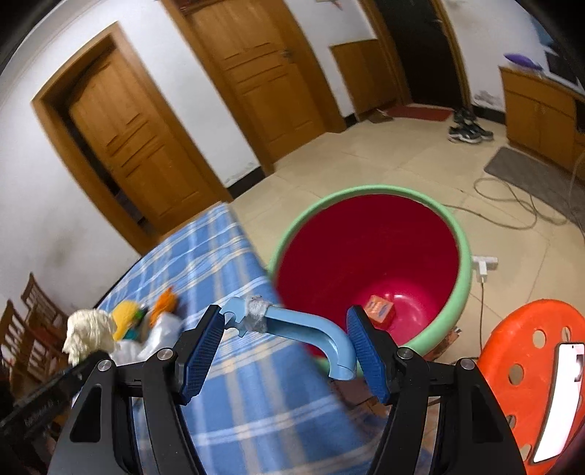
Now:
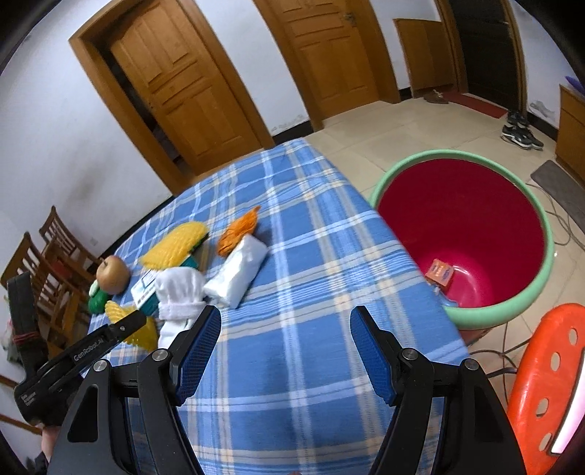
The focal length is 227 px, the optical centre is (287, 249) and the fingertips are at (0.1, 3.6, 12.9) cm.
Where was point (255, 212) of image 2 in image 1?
[169, 292]
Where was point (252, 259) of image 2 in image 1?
[169, 332]
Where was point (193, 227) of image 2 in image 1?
[126, 307]
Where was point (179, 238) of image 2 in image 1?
[117, 317]
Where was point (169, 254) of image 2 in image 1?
[114, 329]
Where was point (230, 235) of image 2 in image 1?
[155, 312]
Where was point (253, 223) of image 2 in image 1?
[167, 301]
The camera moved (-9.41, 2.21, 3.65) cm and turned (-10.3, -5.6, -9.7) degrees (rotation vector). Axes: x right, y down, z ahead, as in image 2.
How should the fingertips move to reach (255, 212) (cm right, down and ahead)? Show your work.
In image 1: (169, 292)
Lens distortion: too large to triangulate
Depth ≈ 23.5 cm
Right of the camera = (x - centre x) × depth / focal length = (255 - 287) × 23.5 / 227 = -3.3 cm
Down from the camera = (y - centre y) × depth / focal length = (212 - 249) × 23.5 / 227 = -3.8 cm
Offset = (right, down, depth) - fingertips = (-3.3, -3.8, 23.5) - (0.1, 3.6, 12.9) = (-3.4, -7.4, 10.6) cm
Between the fingers? no
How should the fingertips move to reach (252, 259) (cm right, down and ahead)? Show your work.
In image 1: (169, 332)
Lens distortion: too large to triangulate
Depth ≈ 22.1 cm
Right of the camera = (x - centre x) × depth / focal length = (252 - 287) × 22.1 / 227 = -3.4 cm
Down from the camera = (y - centre y) × depth / focal length = (259 - 249) × 22.1 / 227 = 1.0 cm
Offset = (right, down, depth) - fingertips = (-3.4, 1.0, 22.1) - (0.1, 3.6, 12.9) = (-3.5, -2.6, 9.2) cm
Between the fingers? no
